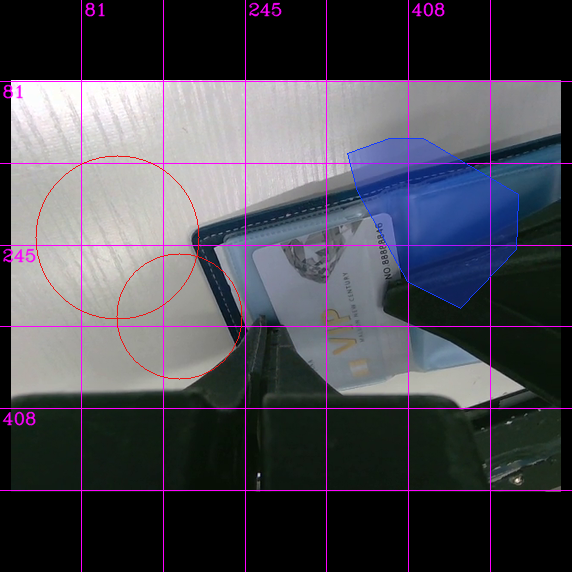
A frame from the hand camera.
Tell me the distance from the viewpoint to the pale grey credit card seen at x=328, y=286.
about 14.2 centimeters
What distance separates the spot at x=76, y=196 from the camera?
about 11.5 centimeters
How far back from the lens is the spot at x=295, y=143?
about 12.2 centimeters
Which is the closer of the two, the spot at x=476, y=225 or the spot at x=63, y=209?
the spot at x=63, y=209
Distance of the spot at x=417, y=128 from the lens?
about 12.9 centimeters
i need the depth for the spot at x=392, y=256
about 13.9 centimeters
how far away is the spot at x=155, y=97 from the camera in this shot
about 10.6 centimeters
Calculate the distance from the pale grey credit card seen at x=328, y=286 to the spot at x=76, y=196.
about 9.9 centimeters
